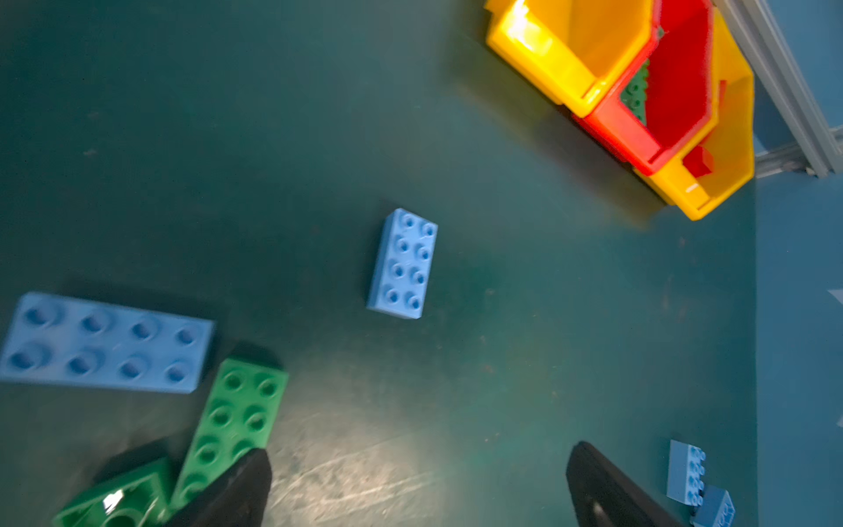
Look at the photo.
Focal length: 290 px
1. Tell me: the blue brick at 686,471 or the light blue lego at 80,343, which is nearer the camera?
the light blue lego
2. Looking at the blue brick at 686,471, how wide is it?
~4.6 cm
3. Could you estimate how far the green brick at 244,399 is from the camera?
~15.0 cm
